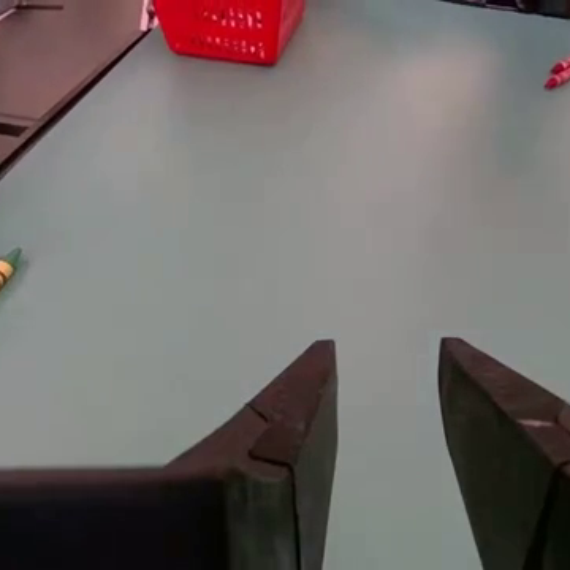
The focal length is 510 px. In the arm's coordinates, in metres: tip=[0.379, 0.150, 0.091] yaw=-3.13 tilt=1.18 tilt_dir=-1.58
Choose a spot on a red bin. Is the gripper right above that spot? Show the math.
Red bin: pixel (236, 30)
Going straight down, the gripper lands at: (355, 539)
Offset right in the image ≈ -0.087 m
Offset up in the image ≈ 0.354 m
Image right, in the arm's axes = (cos(yaw), sin(yaw)) = (cos(-3.13), sin(-3.13)) = (-1.000, -0.012)
Image up, in the arm's axes = (-sin(yaw), cos(yaw)) = (0.012, -1.000)
Move = offset right × image right + offset up × image up = -0.087 × (-1.000, -0.012) + 0.354 × (0.012, -1.000) = (0.091, -0.353) m
New position = tip + move = (0.379, 0.150) + (0.091, -0.353) = (0.470, -0.203) m
Distance to move = √(0.091² + (-0.353)²) = 0.365 m
Lined up (within 0.02 m)? 0.365 ≥ 0.02, so no
